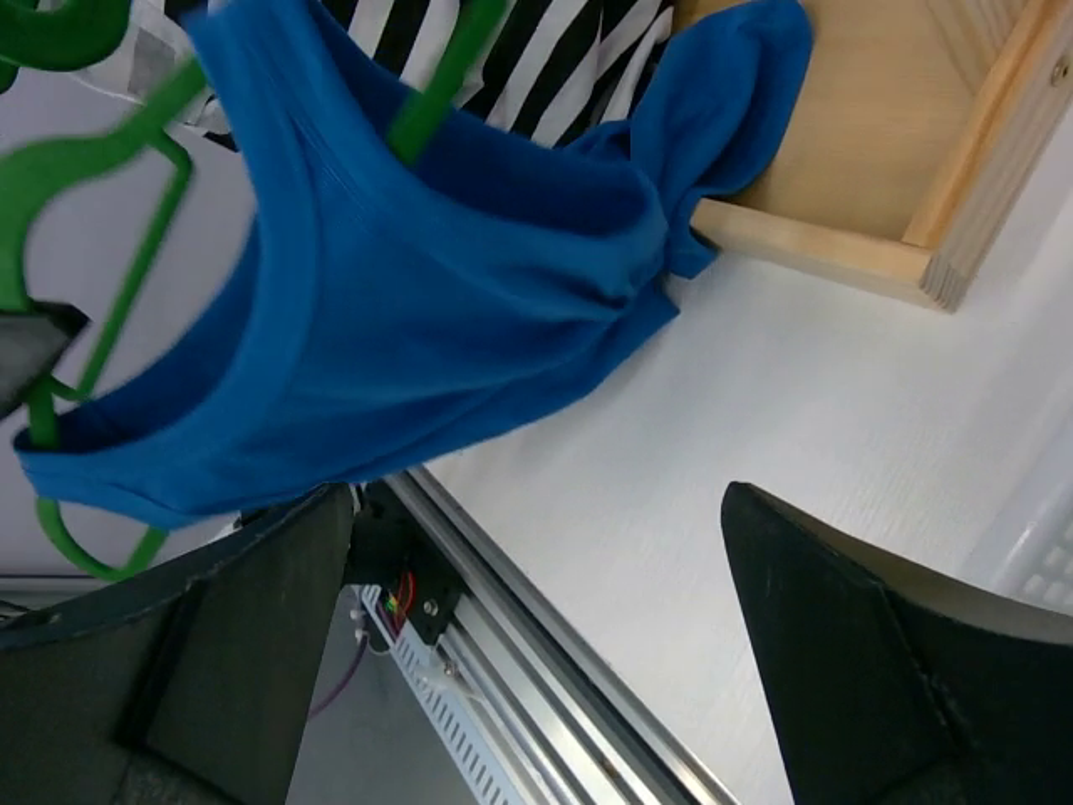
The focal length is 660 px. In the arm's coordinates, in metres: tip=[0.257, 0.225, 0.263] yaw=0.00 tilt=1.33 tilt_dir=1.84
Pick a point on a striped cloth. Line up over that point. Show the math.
Striped cloth: pixel (564, 67)
Spot straight below the gripper: (924, 569)
Error right in the picture ≈ -0.118 m
Error up in the picture ≈ 0.319 m
Picture right, in the arm's axes = (cos(yaw), sin(yaw)) = (cos(0.00), sin(0.00)) = (1.000, 0.000)
Picture up, in the arm's axes = (-sin(yaw), cos(yaw)) = (0.000, 1.000)
Move = error right * picture right + error up * picture up = -0.118 * (1.000, 0.000) + 0.319 * (0.000, 1.000) = (-0.118, 0.319) m
Target = tip + move = (0.257, 0.225) + (-0.118, 0.319) = (0.139, 0.544) m
Distance to move = sqrt((-0.118)^2 + 0.319^2) = 0.340 m
Lined up to begin with (within 0.02 m)? 0.340 >= 0.02, so no
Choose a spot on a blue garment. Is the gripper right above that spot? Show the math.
Blue garment: pixel (404, 314)
Spot straight below the gripper: (924, 569)
Error right in the picture ≈ -0.135 m
Error up in the picture ≈ 0.113 m
Picture right, in the arm's axes = (cos(yaw), sin(yaw)) = (cos(0.00), sin(0.00)) = (1.000, 0.000)
Picture up, in the arm's axes = (-sin(yaw), cos(yaw)) = (0.000, 1.000)
Move = error right * picture right + error up * picture up = -0.135 * (1.000, 0.000) + 0.113 * (0.000, 1.000) = (-0.135, 0.113) m
Target = tip + move = (0.257, 0.225) + (-0.135, 0.113) = (0.122, 0.338) m
Distance to move = sqrt((-0.135)^2 + 0.113^2) = 0.176 m
Lined up (within 0.02 m)? 0.176 >= 0.02, so no
